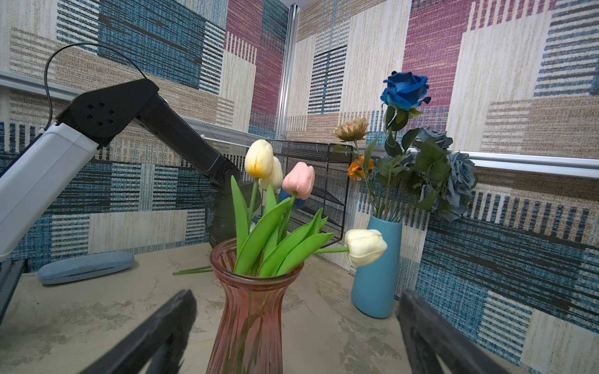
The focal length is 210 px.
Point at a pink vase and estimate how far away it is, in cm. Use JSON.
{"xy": [246, 349], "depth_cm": 20.7}
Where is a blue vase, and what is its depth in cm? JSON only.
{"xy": [375, 282], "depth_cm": 48.4}
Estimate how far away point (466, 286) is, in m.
0.51
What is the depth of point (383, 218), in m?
0.53
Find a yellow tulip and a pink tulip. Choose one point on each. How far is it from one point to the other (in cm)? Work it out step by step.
Yellow tulip: at (259, 156), depth ≈ 24.7 cm
Pink tulip: at (298, 182), depth ≈ 24.2 cm
Offset in the image plane ≈ 5.4 cm
Depth offset = 24.7 − 24.2 = 0.5 cm
Total distance = √(offset in the image plane² + depth offset²) = √(5.4² + 0.5²) = 5.4 cm
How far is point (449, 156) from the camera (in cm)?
43.1
